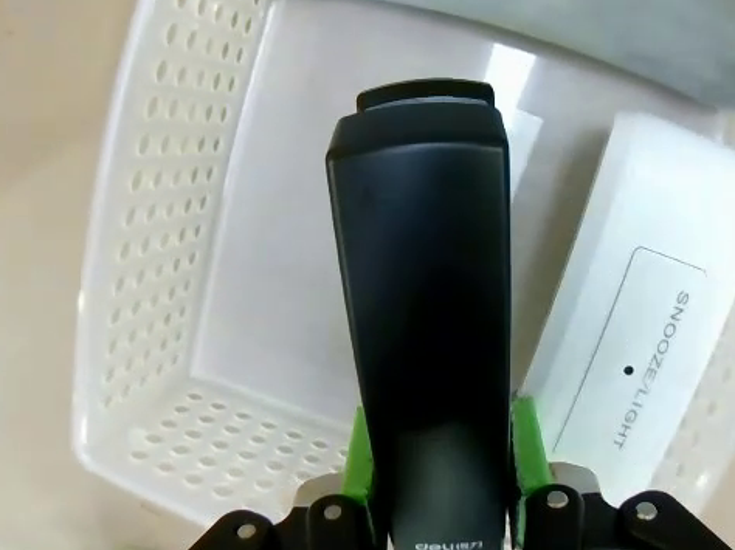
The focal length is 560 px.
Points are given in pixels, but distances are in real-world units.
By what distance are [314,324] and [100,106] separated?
14.7 centimetres

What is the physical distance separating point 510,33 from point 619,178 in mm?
80

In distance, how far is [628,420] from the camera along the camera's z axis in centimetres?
17.7

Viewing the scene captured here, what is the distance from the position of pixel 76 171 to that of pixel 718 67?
0.277m

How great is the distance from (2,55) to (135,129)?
16.5cm

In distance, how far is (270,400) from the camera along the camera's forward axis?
0.837ft

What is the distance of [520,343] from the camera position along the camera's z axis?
22.8 cm

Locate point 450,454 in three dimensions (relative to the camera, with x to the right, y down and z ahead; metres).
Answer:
(0.017, 0.038, 0.113)

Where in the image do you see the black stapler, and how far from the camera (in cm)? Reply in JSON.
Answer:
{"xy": [428, 329], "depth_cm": 10.1}

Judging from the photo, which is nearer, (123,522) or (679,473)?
(679,473)

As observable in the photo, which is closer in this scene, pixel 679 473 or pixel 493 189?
pixel 493 189

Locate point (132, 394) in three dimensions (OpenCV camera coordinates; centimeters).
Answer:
(-9.6, 4.8, 21.2)

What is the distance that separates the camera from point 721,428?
16.3 centimetres

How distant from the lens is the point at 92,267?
0.173 meters

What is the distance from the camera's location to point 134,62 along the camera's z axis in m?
0.156

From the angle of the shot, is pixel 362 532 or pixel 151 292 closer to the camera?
pixel 362 532

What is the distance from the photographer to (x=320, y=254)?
23.6cm

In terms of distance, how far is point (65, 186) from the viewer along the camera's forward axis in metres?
0.254
